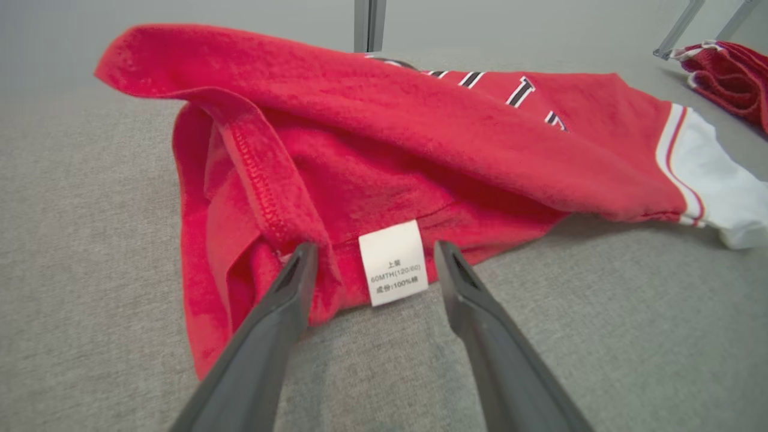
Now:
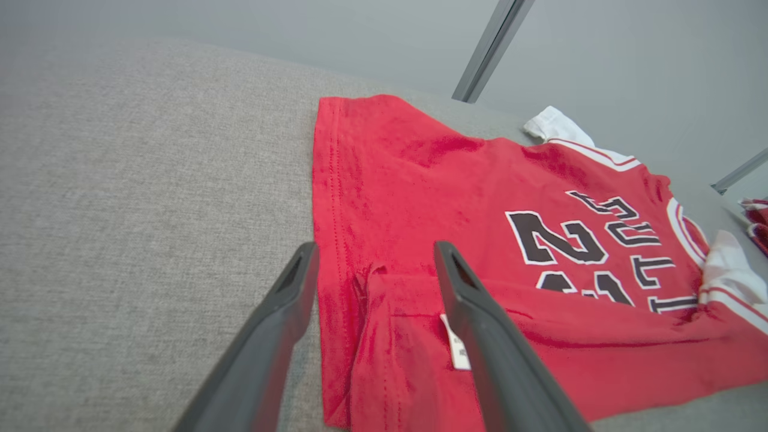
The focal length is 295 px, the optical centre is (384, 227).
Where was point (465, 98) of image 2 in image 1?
[368, 51]
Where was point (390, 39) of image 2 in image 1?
[258, 16]
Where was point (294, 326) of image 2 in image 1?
on the gripper
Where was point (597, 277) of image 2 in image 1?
hidden
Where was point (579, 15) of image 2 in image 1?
out of view
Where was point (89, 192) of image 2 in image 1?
out of view
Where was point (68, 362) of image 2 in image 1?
out of view
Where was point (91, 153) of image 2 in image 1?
out of view
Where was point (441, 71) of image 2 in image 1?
[329, 31]
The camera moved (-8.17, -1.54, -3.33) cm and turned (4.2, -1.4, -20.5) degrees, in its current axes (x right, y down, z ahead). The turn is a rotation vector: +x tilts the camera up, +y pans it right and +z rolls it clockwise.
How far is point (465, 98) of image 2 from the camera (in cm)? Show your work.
Match in image 1: (368, 51)
Lens distortion: small
With the camera's turn undone = (368, 51) rotated by (-4.2, 1.4, 20.5) degrees = (432, 85)
Parallax in x = 432 - 465 = -33 px
Pixels from centre = 432 - 384 = 48 px
Depth = (focal length * move right - pixels from centre * move ahead) / parallax = (295 * (-8.17) - 48 * (-3.33)) / (-33) = (-2410.15 - (-159.84)) / (-33) = -2250.31 / (-33) = 68.2 cm
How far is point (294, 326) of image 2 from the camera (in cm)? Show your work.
Match in image 1: it moves with the camera, so can't triangulate
Estimated depth ≈ 7.8 cm
